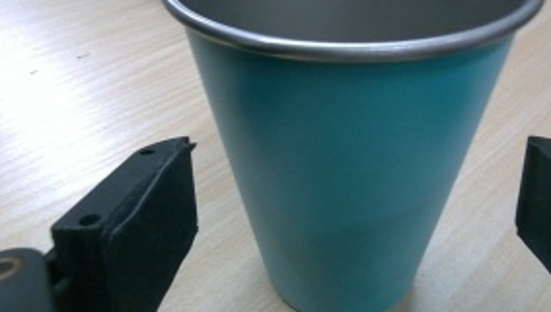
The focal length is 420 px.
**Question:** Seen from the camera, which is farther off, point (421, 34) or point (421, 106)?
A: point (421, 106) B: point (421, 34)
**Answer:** B: point (421, 34)

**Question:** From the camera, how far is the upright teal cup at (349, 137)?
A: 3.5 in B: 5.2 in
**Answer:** A: 3.5 in

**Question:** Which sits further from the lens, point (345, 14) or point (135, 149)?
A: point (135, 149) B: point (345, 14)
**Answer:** A: point (135, 149)

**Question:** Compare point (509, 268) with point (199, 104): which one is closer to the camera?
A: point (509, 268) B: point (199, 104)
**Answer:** A: point (509, 268)

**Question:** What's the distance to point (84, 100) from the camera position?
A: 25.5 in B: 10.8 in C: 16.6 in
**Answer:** B: 10.8 in

